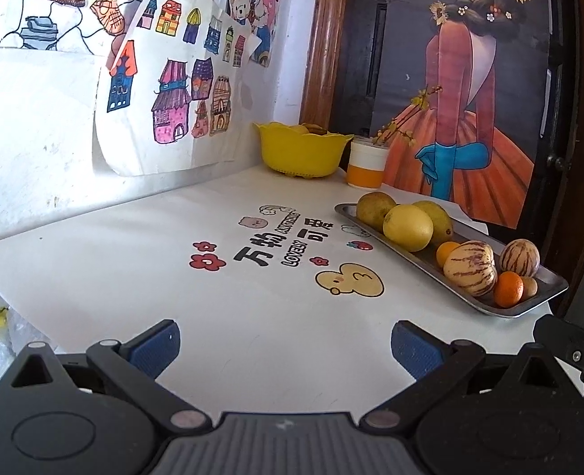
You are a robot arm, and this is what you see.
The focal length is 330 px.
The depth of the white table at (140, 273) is 22 cm.
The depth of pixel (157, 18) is 29 cm.
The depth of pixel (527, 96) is 81 cm.
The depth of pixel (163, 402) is 6 cm.
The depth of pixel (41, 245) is 19 cm.
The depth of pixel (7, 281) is 14 cm.
